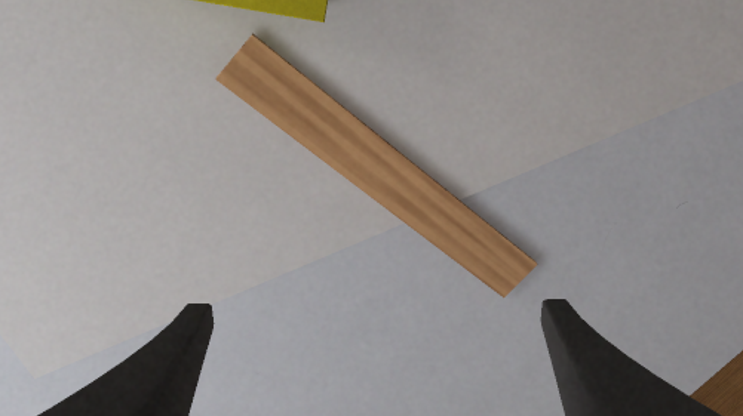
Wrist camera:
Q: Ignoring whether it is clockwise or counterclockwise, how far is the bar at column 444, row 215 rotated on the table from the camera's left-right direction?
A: Approximately 42 deg.
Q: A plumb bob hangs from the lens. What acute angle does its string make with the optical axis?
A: Approximately 26 deg.
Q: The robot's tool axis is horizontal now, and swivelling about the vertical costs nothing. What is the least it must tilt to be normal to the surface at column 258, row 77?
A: Approximately 90 deg.
